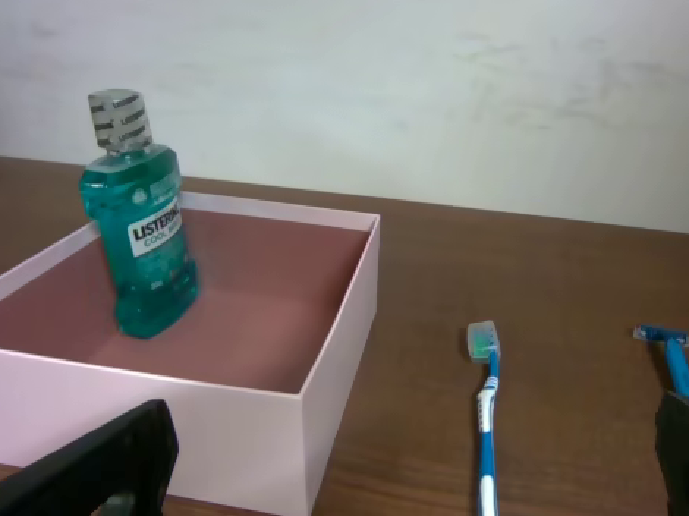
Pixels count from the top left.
To open up the sideways distance to the teal mouthwash bottle @ <131, 181>, should the arm shift right or left as seen by the wrist camera?
=> right
Turning the photo upside down by flipping it top to bottom, on which side would the teal mouthwash bottle @ <131, 181> appear, left or right?
=> left
